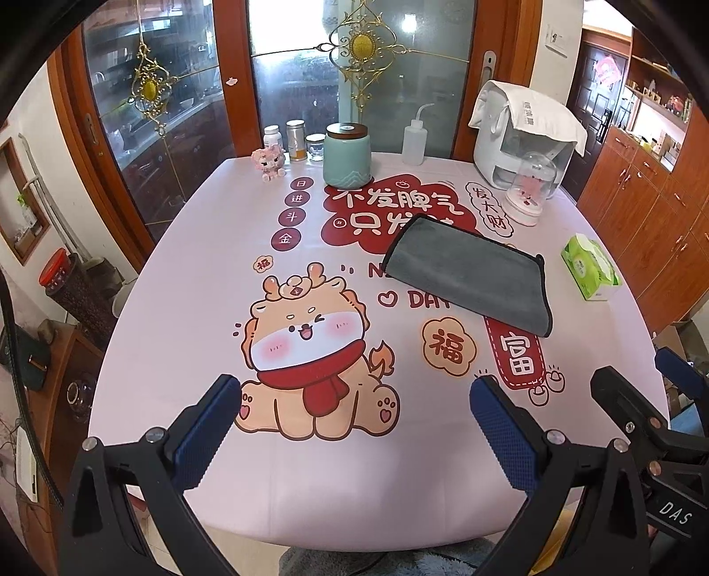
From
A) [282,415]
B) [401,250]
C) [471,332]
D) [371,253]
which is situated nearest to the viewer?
[282,415]

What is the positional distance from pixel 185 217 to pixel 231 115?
0.36m

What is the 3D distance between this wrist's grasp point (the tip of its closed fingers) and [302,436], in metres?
0.21

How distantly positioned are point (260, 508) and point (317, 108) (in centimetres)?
90.2

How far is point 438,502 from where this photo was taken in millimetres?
242

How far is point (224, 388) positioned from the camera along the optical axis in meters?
0.10

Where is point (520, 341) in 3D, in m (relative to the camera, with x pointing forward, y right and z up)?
(0.367, 0.262, -0.064)

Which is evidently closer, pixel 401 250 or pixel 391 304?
pixel 391 304

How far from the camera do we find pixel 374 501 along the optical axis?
24.7 centimetres

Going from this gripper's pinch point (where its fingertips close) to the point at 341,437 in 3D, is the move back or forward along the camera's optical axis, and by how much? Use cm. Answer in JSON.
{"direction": "forward", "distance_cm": 16.3}

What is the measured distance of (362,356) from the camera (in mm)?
357

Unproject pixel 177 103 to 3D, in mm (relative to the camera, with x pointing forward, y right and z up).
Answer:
(594, -591, 663)

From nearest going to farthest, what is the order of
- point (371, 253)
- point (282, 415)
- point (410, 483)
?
point (410, 483) < point (282, 415) < point (371, 253)

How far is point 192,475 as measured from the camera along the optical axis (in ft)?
0.21

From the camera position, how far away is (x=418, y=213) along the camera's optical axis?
49.6 cm

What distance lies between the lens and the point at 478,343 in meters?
0.37

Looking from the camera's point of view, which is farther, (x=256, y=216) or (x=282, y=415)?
(x=256, y=216)

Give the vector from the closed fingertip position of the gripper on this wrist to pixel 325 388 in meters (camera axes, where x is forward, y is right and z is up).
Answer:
(0.198, -0.034, -0.076)

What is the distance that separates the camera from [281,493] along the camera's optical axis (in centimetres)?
24.9

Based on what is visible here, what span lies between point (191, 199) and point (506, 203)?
31.57 inches

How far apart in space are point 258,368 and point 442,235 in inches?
15.51

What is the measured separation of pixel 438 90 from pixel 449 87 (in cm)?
3.7

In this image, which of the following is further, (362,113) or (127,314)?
(362,113)

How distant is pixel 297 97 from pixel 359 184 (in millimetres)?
368

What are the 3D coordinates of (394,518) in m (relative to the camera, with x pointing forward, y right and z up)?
(0.234, 0.047, -0.247)

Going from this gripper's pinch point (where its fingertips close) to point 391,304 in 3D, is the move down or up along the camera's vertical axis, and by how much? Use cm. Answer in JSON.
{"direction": "up", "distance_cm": 2.8}

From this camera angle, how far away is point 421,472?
267 mm
